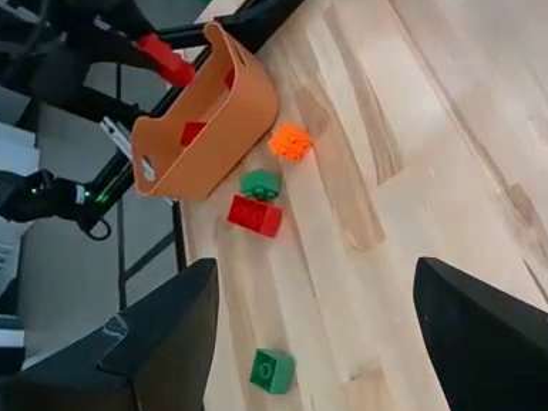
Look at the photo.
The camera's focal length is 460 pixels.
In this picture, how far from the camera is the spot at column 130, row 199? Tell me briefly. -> 277.2 cm.
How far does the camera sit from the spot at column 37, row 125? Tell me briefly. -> That's 454.2 cm.
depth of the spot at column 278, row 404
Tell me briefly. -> Roughly 42.8 cm.
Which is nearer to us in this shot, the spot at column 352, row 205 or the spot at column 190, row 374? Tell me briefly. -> The spot at column 190, row 374, it seems.
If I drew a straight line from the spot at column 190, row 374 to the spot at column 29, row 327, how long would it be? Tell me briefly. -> Estimated: 395.4 cm.
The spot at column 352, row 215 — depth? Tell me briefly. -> It's roughly 42.0 cm from the lens.
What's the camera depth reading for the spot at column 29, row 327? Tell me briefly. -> Depth: 348.4 cm.
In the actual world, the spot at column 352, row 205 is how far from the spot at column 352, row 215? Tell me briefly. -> Estimated: 1.0 cm.
